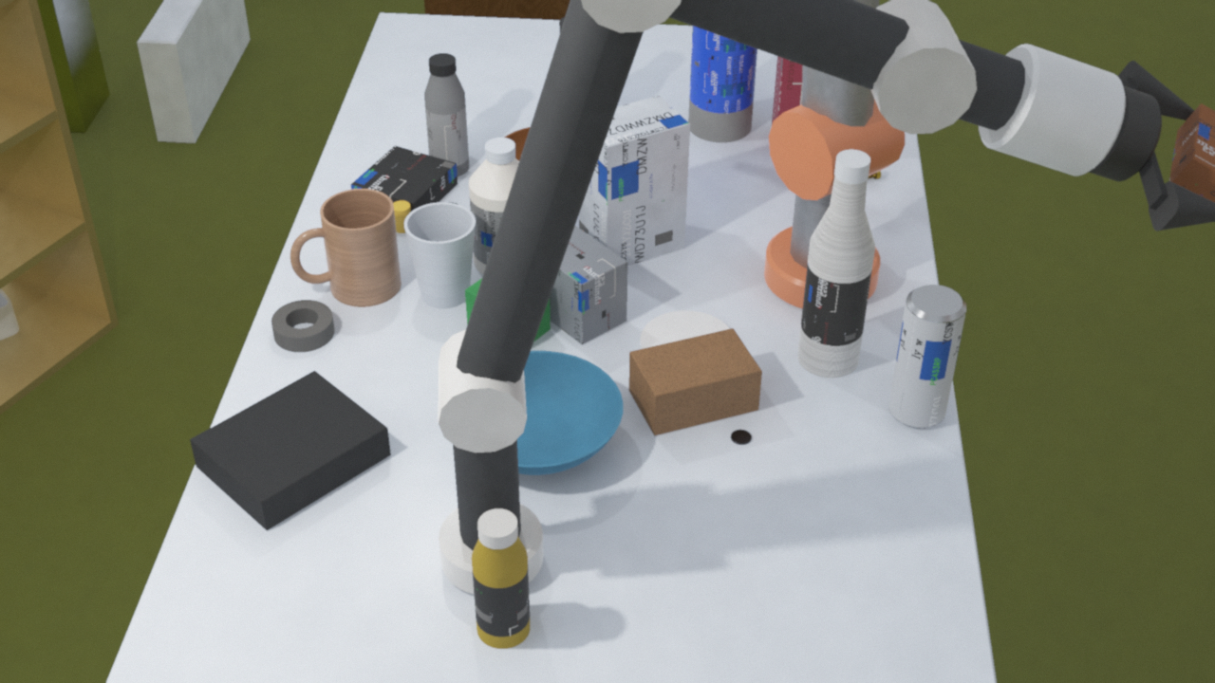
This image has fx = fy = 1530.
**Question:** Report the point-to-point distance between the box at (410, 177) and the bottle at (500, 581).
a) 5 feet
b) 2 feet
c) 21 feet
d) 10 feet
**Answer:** b

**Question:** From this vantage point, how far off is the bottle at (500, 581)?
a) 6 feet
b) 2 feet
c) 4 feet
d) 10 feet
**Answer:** c

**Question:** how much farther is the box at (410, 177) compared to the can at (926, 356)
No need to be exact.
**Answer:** 1 foot.

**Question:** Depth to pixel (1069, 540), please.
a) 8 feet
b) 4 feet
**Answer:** a

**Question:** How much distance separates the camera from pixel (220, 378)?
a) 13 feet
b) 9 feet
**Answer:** b

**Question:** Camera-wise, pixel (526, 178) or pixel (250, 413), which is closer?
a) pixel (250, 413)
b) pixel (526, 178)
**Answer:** b

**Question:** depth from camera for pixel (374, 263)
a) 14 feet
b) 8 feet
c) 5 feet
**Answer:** c

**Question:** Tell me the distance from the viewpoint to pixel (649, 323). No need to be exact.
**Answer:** 5 feet.

